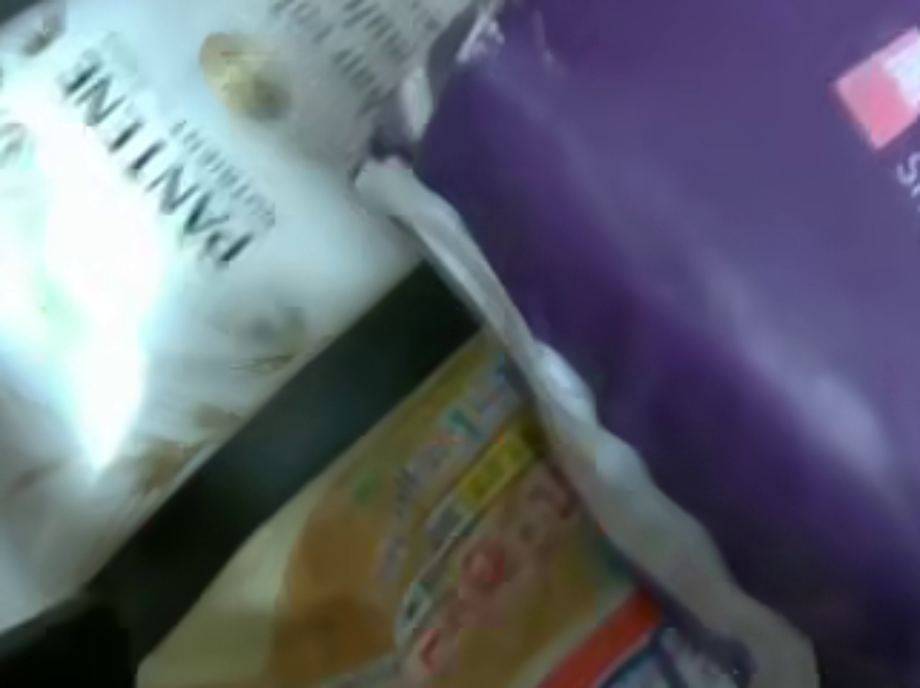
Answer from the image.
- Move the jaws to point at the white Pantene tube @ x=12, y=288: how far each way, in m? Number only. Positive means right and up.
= [-0.077, 0.022]
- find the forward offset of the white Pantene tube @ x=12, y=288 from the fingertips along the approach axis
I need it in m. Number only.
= 0.041
